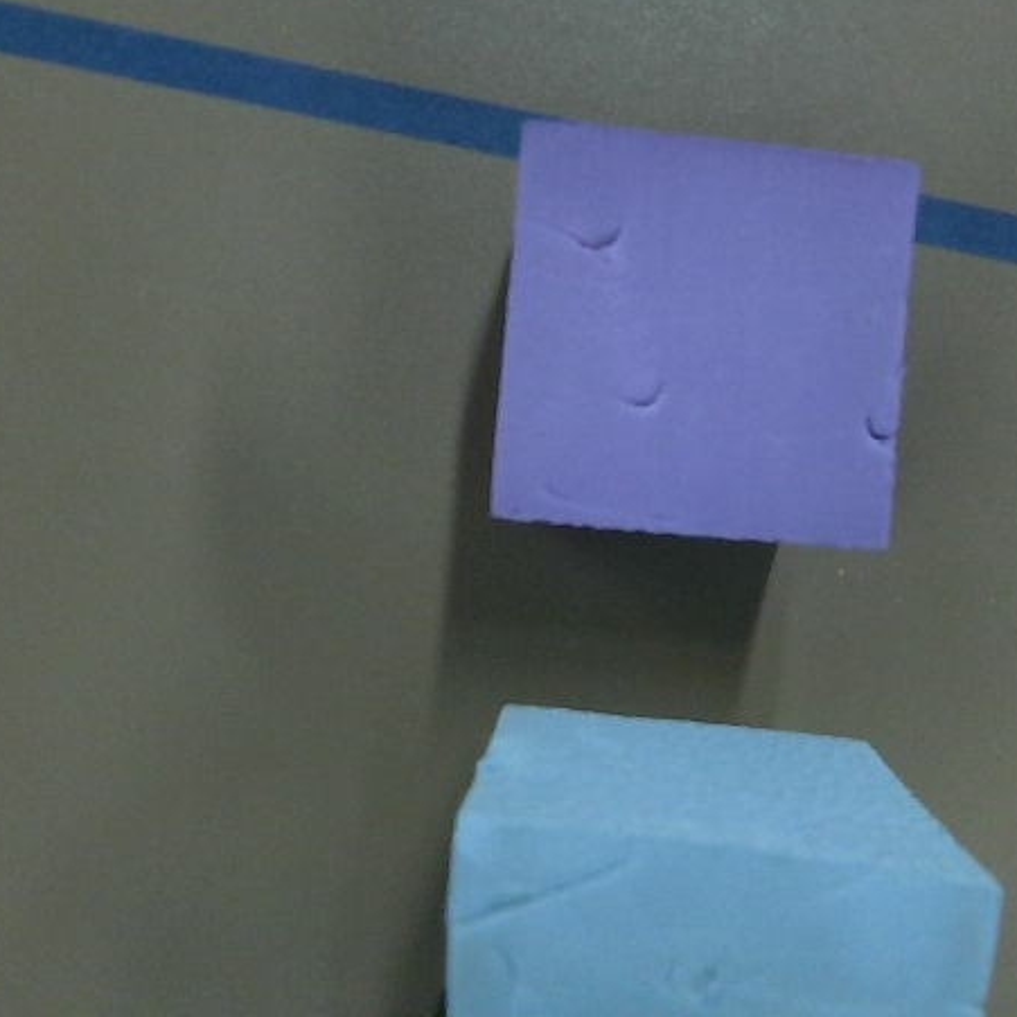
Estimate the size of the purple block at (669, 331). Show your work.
Real size ≈ 6.0 cm
Edge pixels: (508, 318), (904, 352)
Size in pixels = √((904 - 508)² + (352 - 318)²) = 397 px
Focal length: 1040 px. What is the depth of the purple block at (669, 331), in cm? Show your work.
Depth = focal length × real size / size in pixels = 1040 × 6.0 / 397 = 15.7 cm
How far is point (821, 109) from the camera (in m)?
0.214
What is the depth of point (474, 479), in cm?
21.2
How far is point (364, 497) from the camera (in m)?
0.211
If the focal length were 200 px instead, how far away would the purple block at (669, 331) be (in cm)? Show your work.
Depth = focal length × real size / size in pixels = 200 × 6.0 / 397 = 3.0 cm
